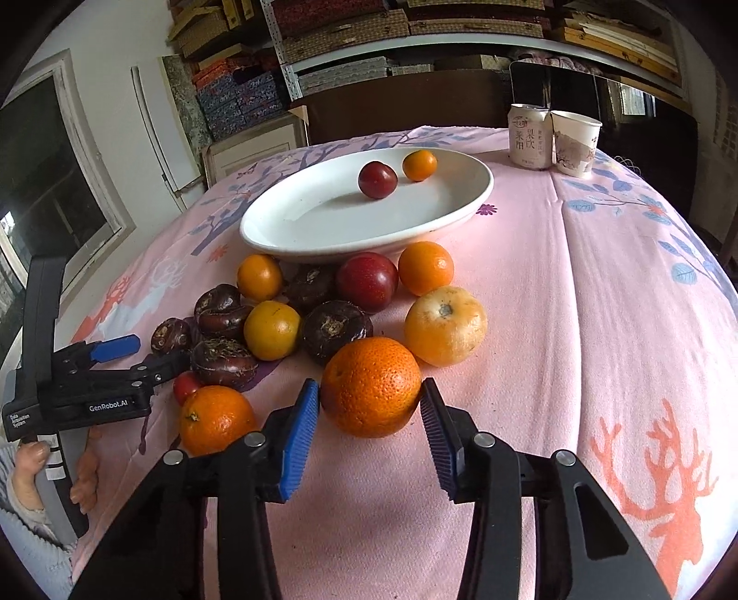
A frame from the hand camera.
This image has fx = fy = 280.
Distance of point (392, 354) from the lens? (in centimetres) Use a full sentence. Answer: The range from the camera to point (392, 354) is 11.4 centimeters.
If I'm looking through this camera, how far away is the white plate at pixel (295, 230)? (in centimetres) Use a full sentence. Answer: The depth of the white plate at pixel (295, 230) is 27.8 centimeters.
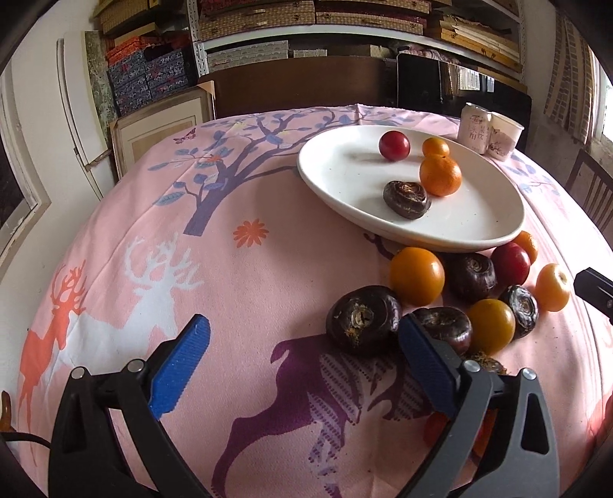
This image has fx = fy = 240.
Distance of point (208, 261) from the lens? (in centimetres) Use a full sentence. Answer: The range from the camera to point (208, 261) is 18.3 centimeters.
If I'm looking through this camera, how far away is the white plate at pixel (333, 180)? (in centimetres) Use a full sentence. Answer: The depth of the white plate at pixel (333, 180) is 24.0 centimeters.
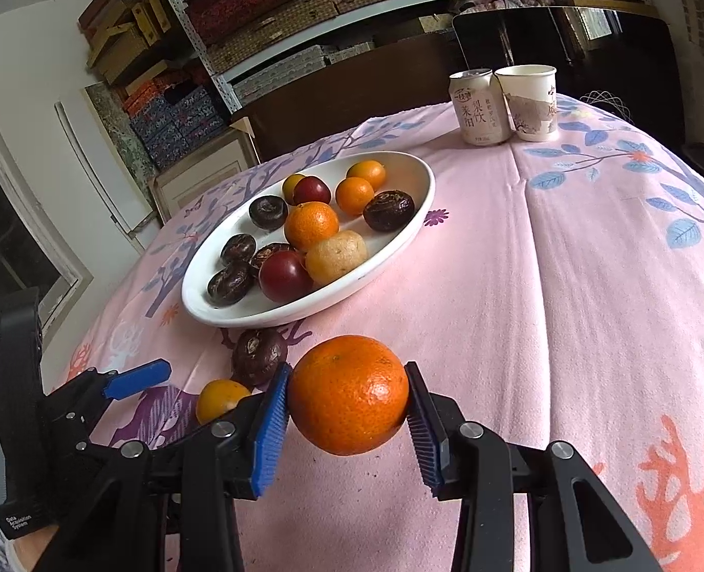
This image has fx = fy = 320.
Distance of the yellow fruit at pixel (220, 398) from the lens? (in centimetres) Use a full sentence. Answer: The range from the camera to the yellow fruit at pixel (220, 398) is 16.2 centimeters.
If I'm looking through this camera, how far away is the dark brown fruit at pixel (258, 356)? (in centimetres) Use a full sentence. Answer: The depth of the dark brown fruit at pixel (258, 356) is 19.1 centimeters.
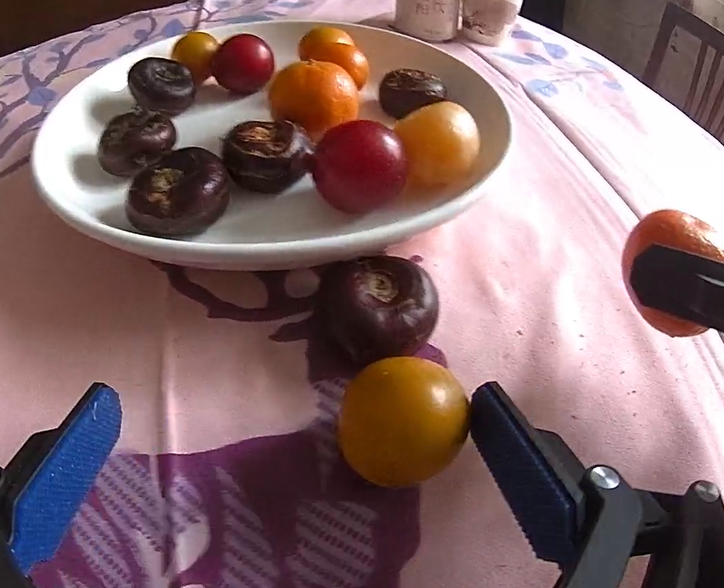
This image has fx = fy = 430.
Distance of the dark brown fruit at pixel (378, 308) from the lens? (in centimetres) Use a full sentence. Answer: The range from the camera to the dark brown fruit at pixel (378, 308) is 13.7 centimeters.
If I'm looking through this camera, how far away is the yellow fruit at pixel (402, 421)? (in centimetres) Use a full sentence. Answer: The depth of the yellow fruit at pixel (402, 421) is 10.4 centimeters.
